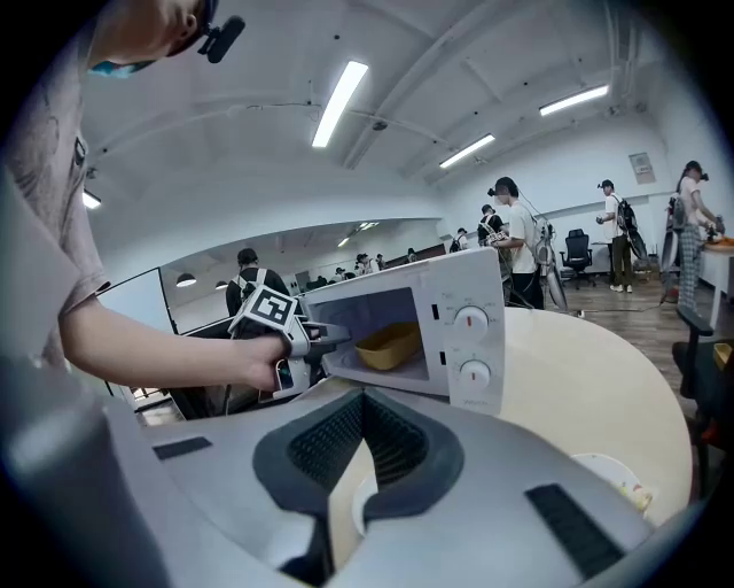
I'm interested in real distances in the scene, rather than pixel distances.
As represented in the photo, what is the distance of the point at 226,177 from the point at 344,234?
3.53 m

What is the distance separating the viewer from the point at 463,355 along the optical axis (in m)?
0.20

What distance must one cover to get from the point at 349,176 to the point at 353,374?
3853mm

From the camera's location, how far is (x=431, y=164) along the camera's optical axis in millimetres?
3417

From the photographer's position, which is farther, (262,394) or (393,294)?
(393,294)

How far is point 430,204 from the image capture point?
13.869ft

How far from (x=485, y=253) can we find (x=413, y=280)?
0.351 ft

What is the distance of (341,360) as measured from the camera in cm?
45.7

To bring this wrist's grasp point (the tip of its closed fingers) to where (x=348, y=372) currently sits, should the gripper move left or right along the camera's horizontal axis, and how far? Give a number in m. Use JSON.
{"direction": "left", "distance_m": 0.041}

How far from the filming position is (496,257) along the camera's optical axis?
0.500 feet

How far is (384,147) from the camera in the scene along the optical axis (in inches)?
110.22

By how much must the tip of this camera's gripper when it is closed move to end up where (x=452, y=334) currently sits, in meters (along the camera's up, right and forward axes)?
(0.007, 0.115, 0.098)

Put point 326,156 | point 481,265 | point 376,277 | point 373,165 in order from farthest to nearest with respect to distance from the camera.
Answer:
point 373,165
point 326,156
point 376,277
point 481,265

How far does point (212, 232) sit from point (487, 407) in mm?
3350

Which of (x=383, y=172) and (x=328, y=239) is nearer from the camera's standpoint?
(x=383, y=172)

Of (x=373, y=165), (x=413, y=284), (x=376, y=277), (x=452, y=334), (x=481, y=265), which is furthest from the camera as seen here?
(x=373, y=165)

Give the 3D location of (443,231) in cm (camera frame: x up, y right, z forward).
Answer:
(194.9, 219.5, 459.5)

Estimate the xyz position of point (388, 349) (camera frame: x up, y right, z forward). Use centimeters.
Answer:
(-9.9, 4.0, 32.7)

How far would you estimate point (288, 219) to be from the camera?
2.61 m

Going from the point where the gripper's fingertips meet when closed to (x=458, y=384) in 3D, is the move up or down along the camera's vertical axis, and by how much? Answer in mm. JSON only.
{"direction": "down", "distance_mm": 67}

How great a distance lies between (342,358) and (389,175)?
14.649 feet

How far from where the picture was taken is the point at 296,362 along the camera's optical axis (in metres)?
0.23

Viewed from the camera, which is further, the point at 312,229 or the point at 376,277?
the point at 312,229

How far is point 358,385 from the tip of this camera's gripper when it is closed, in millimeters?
334

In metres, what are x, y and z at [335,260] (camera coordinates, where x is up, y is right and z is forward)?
(1.217, -1.007, 5.334)

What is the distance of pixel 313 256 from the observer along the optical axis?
5006 mm

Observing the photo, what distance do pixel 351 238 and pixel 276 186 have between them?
10.355 feet
